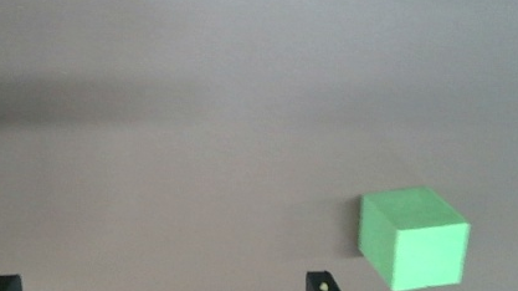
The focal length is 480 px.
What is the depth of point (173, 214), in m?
0.41
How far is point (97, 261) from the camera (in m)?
0.42
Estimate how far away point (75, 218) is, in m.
0.40
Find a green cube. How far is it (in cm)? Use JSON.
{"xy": [413, 236], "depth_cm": 37.5}
